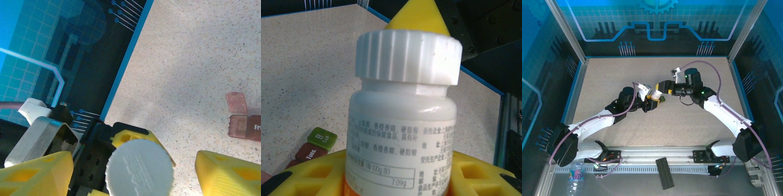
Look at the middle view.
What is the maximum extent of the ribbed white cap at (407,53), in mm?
Around 41 mm
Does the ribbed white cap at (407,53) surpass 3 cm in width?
No
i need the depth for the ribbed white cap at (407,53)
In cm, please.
Around 5.2 cm
